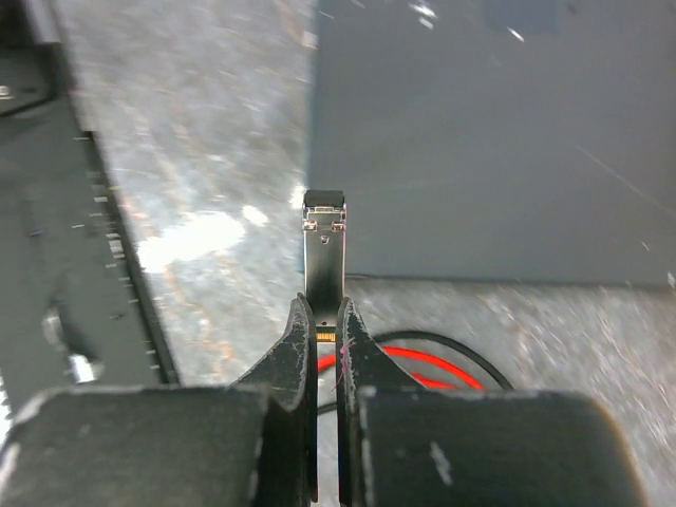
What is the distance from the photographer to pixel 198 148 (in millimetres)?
332

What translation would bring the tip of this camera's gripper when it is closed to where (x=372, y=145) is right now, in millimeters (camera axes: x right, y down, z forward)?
(27, -96, 137)

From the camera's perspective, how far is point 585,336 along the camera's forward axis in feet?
1.024

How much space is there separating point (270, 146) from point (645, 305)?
31.7 cm

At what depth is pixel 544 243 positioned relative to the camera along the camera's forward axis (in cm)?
27.6

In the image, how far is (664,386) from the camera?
307mm

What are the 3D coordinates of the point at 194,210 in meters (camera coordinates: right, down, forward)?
(-0.112, -0.035, 0.327)

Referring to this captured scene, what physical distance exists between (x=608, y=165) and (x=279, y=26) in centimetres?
27.5

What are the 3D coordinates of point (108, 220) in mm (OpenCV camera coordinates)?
(-181, -27, 326)

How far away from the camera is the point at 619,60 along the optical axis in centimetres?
29.0

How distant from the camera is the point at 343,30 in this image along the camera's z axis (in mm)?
296

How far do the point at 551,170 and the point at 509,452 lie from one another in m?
0.294

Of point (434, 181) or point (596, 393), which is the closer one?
point (434, 181)

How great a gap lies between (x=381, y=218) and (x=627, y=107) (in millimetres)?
191

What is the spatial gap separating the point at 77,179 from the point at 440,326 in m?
0.310

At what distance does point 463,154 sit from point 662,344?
0.213 m

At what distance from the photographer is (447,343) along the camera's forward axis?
1.019 ft

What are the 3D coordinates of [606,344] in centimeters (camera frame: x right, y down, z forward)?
(20.6, 6.9, 31.1)

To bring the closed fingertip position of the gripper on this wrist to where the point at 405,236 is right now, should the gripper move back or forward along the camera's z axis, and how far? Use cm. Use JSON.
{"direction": "forward", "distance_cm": 12.9}

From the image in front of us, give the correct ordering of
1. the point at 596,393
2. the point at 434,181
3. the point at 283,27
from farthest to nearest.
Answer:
the point at 283,27 → the point at 596,393 → the point at 434,181

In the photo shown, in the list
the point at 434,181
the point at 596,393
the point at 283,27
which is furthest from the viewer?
the point at 283,27

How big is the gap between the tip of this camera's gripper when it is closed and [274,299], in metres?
0.176

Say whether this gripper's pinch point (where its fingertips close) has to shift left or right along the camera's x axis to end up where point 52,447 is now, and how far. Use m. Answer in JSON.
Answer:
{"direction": "left", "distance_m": 0.020}

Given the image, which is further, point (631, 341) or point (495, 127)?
point (631, 341)

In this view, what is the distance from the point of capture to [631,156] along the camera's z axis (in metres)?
0.282

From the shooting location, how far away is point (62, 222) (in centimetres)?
32.5
